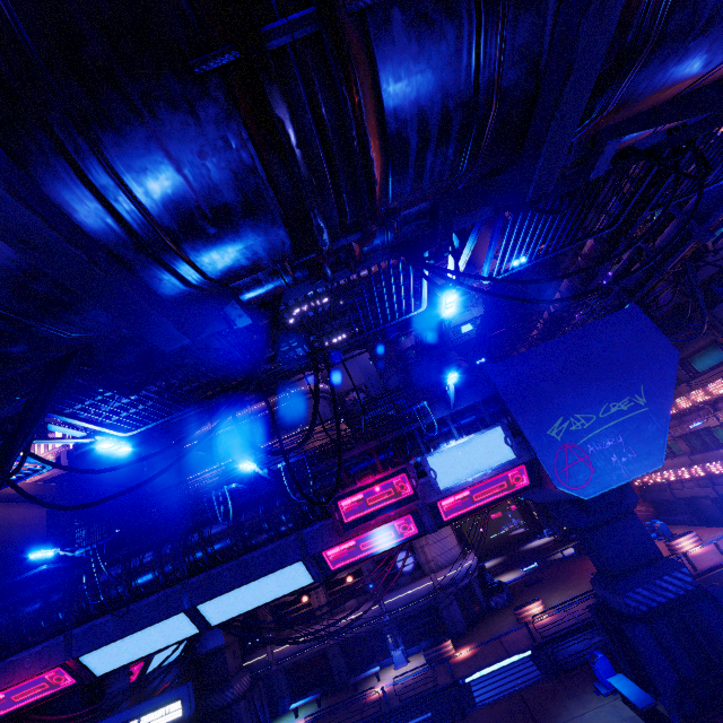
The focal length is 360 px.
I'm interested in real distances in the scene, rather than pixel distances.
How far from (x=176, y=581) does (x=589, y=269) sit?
18.6 m

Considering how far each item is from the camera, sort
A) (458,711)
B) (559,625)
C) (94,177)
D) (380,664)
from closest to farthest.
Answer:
1. (94,177)
2. (458,711)
3. (559,625)
4. (380,664)

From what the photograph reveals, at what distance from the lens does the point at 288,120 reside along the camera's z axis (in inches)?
46.6

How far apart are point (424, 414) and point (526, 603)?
2181cm

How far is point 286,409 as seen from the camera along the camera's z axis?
42.1 m

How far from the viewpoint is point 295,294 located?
4.79 meters

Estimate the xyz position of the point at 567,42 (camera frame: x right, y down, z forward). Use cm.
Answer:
(72, -112, 127)

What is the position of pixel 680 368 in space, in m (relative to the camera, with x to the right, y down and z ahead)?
(23.04, 0.53, 26.09)

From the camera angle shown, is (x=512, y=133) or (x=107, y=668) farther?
(x=107, y=668)

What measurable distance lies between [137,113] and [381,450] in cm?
1568

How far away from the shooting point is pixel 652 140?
4.83 m

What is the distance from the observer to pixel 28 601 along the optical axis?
15.8m

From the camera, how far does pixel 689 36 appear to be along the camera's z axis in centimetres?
155

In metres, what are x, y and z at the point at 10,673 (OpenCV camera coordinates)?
(-13.77, 12.27, 14.20)

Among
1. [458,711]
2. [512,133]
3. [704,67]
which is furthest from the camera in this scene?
[458,711]

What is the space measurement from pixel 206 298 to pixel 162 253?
2.54ft

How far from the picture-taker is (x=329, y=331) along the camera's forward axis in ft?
83.0

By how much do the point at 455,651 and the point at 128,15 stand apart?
3440cm

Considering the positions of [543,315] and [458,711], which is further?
[543,315]

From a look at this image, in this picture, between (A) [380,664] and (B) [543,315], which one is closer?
(B) [543,315]

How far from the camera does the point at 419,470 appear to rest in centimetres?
1533

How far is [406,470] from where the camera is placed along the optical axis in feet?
47.6

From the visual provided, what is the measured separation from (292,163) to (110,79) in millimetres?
567
